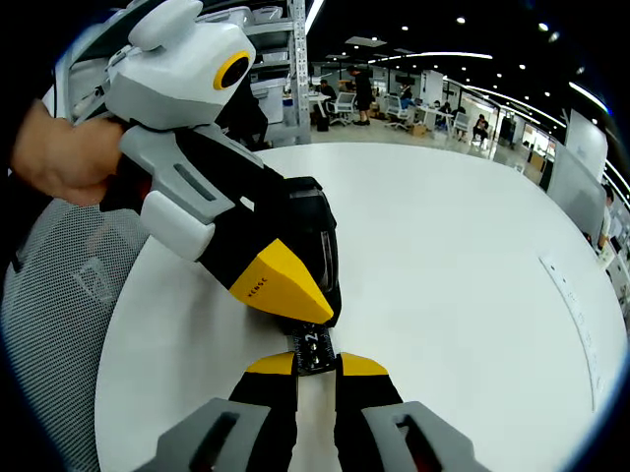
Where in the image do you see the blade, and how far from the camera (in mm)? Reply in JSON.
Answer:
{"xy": [312, 345], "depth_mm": 115}

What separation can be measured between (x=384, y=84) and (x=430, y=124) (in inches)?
67.74

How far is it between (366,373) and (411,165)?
417 mm

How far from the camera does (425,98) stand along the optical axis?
3.648m

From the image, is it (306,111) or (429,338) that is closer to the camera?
(429,338)

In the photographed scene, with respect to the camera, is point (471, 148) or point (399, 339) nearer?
point (399, 339)

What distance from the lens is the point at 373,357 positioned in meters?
0.128

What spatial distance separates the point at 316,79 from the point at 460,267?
17.608ft

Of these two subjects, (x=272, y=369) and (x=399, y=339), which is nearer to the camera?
(x=272, y=369)

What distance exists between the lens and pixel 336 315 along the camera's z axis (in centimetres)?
13.8

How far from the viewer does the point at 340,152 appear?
42.4 centimetres

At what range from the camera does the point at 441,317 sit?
0.145 m

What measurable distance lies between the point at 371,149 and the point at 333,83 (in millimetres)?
5389

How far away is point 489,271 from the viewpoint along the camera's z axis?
17.5cm

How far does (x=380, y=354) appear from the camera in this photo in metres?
0.130

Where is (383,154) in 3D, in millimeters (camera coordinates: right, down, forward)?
(149, -219, 420)

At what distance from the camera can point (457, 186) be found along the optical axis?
0.320 metres

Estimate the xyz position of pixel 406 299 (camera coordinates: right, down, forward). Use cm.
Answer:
(7.4, 4.0, 16.1)
